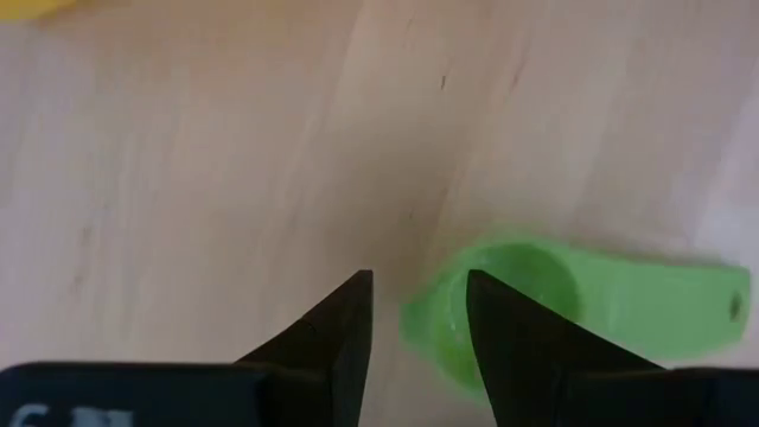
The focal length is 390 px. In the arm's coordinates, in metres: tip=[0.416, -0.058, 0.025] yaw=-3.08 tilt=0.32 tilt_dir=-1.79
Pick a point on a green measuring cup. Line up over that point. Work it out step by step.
Green measuring cup: at (662, 308)
Where the gripper would land: (403, 266)
Gap right in the picture ≈ 0.102 m
Gap up in the picture ≈ -0.018 m
Picture right, in the arm's axes = (cos(yaw), sin(yaw)) = (cos(-3.08), sin(-3.08)) = (-0.998, -0.062)
Picture up, in the arm's axes = (-sin(yaw), cos(yaw)) = (0.062, -0.998)
Move = gap right × picture right + gap up × picture up = 0.102 × (-0.998, -0.062) + (-0.018) × (0.062, -0.998) = (-0.103, 0.012) m
New position = tip + move = (0.416, -0.058) + (-0.103, 0.012) = (0.313, -0.046) m
Length of the move = √((-0.103)² + 0.012²) = 0.104 m
Already lined up (within 0.02 m)? 0.104 ≥ 0.02, so no
